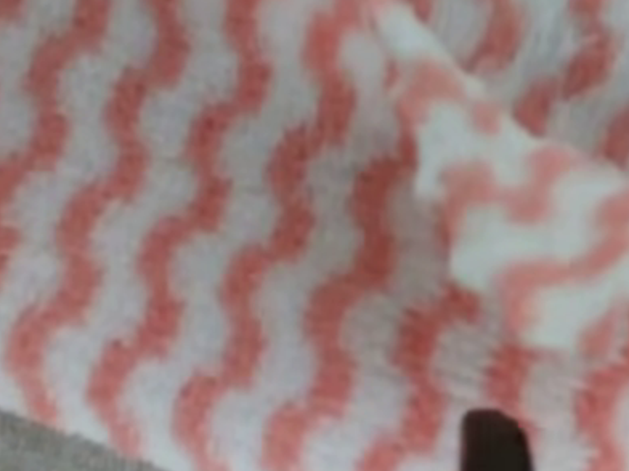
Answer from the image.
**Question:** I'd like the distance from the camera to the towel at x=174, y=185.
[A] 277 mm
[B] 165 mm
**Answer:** [B]

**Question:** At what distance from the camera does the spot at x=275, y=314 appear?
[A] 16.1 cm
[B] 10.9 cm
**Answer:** [A]

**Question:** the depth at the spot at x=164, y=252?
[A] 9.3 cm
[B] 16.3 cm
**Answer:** [B]

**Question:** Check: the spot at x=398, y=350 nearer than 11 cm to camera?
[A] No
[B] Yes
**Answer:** [A]

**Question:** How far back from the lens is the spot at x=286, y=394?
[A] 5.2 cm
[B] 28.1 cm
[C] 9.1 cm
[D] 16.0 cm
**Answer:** [D]

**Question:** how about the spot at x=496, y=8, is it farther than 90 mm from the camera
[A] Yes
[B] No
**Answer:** [A]

